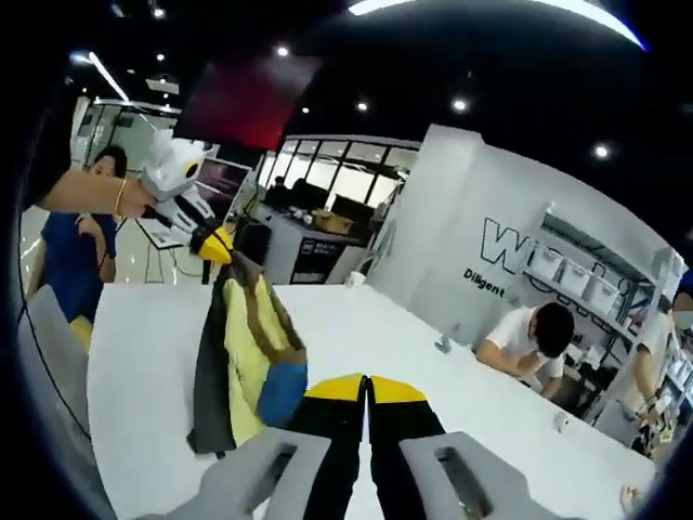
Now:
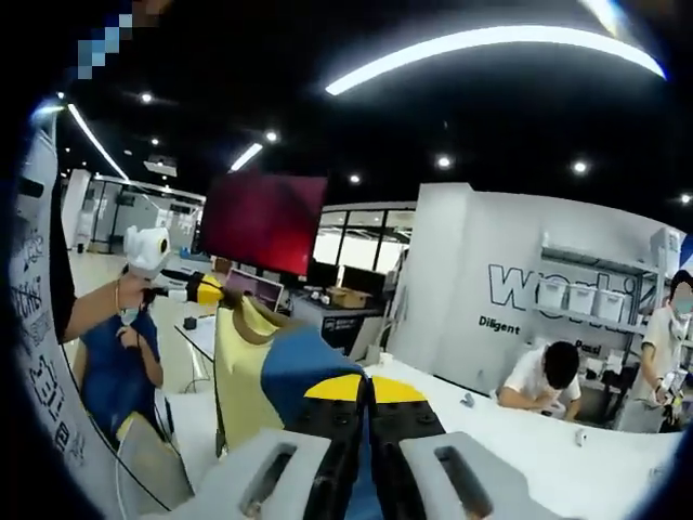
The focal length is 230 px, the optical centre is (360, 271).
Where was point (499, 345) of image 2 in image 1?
[482, 302]
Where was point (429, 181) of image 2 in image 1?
[440, 123]
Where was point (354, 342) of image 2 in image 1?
[332, 268]
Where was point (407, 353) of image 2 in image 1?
[386, 289]
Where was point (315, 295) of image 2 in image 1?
[298, 214]
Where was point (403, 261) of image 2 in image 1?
[396, 195]
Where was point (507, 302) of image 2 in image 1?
[497, 261]
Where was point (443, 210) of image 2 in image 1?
[448, 153]
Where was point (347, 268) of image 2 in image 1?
[338, 197]
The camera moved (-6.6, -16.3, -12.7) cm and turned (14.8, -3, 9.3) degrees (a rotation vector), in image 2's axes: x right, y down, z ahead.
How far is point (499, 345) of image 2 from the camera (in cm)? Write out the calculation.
In image 1: (482, 302)
Lens distortion: too large to triangulate
Depth by eye ≈ 225.8 cm
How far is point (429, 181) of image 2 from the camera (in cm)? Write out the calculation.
In image 1: (440, 123)
Lens distortion: too large to triangulate
Depth by eye ≈ 299.8 cm
